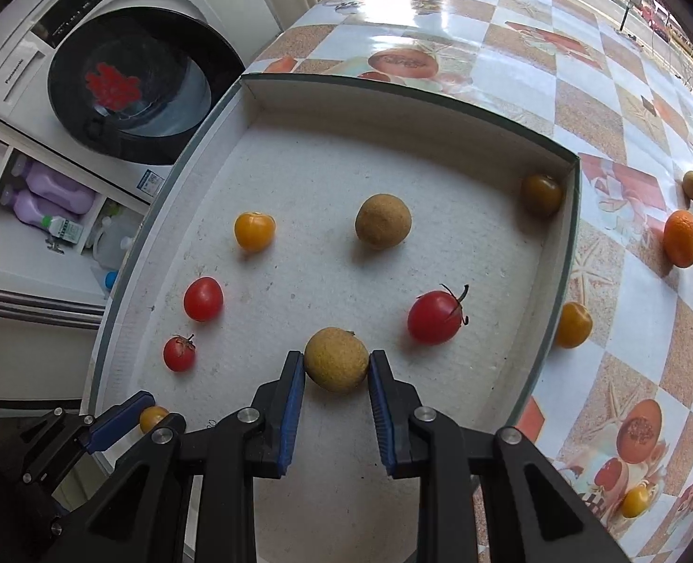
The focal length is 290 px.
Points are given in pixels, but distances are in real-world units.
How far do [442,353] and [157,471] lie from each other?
0.118 m

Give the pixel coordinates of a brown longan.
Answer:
(336, 359)

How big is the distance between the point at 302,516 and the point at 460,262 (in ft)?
0.513

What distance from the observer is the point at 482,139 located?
0.124m

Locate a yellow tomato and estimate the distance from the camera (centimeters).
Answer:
[253,231], 13.6 centimeters

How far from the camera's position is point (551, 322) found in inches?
3.52

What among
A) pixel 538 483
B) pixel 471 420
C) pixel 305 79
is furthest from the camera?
pixel 305 79

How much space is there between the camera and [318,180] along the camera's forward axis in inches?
6.09

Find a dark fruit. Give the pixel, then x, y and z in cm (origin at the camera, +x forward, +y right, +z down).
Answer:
(540, 195), at (11.3, 9.4, -4.2)

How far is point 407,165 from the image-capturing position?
0.145 metres

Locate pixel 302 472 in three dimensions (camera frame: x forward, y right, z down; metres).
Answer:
(0.123, -0.021, 0.097)

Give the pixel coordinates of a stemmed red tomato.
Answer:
(434,317)

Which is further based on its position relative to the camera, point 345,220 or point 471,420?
point 345,220

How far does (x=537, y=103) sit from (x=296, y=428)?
233 millimetres

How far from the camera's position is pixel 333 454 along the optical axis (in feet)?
0.401

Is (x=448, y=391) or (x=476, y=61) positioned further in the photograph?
(x=476, y=61)

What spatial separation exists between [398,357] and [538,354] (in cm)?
6.3

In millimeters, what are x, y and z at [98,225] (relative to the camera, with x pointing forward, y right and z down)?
(636, -763, -181)

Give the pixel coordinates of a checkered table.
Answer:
[624, 295]

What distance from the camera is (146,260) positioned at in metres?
0.149

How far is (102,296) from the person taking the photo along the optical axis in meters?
0.511

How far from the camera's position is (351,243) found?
14.2 centimetres
